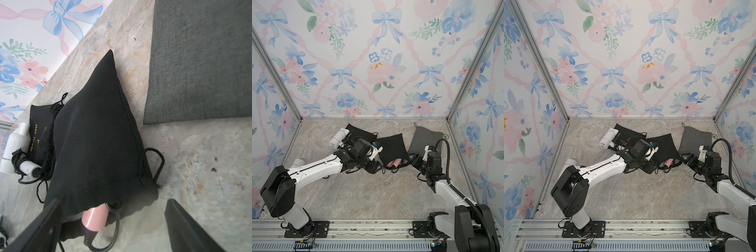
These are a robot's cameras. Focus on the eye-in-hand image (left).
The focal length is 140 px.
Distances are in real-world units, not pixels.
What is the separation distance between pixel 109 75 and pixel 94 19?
275 millimetres

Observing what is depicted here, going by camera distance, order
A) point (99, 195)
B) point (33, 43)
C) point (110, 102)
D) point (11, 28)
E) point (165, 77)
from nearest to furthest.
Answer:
point (99, 195) < point (165, 77) < point (110, 102) < point (11, 28) < point (33, 43)

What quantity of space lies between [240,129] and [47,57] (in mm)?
569

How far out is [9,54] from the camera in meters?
0.452

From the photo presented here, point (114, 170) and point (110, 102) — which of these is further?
point (110, 102)

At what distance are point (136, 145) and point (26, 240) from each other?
0.151 meters

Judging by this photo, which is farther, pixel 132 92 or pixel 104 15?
pixel 104 15

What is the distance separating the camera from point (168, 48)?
20.6 cm

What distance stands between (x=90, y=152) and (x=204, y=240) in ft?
0.490

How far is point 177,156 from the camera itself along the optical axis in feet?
0.628

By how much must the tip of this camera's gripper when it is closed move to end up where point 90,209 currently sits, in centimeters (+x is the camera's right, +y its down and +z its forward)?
(-4.1, 5.5, 9.4)

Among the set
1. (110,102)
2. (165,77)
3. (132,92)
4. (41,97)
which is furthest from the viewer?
(41,97)

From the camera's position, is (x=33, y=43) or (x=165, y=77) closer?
(x=165, y=77)

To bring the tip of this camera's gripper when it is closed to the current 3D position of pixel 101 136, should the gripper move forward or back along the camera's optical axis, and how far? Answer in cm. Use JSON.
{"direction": "forward", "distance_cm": 10.3}

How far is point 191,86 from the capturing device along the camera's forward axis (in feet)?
0.588

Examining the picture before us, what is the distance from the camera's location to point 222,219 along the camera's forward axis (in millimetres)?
152

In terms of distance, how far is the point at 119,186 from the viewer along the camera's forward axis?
0.579ft

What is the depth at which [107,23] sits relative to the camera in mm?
378

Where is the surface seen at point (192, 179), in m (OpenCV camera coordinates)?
(0.078, 0.060, 0.176)

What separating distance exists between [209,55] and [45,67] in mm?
546

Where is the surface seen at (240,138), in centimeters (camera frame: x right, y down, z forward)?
(12.0, 1.2, 15.9)

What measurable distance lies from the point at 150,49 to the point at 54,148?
1.094 feet

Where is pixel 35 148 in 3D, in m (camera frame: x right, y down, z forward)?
(-0.319, 0.073, 0.475)

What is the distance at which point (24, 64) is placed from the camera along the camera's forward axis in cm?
49.2

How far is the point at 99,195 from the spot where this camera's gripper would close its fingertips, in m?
0.087

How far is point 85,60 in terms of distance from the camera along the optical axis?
0.406 m

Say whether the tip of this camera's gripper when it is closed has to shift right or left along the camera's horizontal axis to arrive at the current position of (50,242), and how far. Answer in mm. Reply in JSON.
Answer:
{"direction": "left", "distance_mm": 37}
